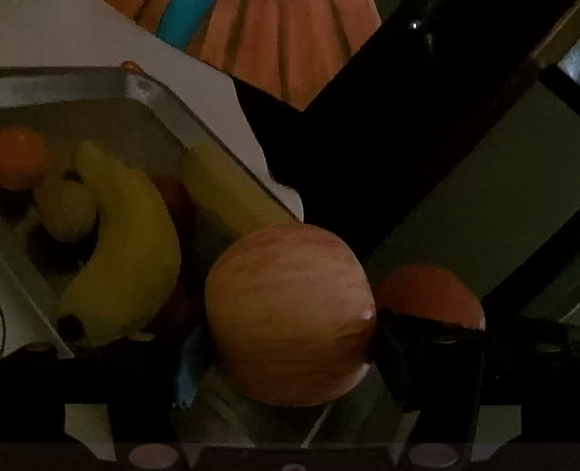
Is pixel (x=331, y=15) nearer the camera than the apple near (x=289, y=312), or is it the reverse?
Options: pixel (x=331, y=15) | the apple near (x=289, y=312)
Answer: the apple near (x=289, y=312)
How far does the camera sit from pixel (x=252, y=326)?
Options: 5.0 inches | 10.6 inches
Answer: 5.0 inches
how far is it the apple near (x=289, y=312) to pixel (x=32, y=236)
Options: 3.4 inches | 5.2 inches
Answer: 5.2 inches
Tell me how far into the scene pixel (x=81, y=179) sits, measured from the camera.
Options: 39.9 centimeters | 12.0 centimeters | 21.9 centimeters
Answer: 21.9 centimeters
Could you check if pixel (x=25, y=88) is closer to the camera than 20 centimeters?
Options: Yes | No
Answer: No
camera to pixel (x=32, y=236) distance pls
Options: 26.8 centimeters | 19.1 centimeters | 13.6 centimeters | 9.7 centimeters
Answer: 19.1 centimeters
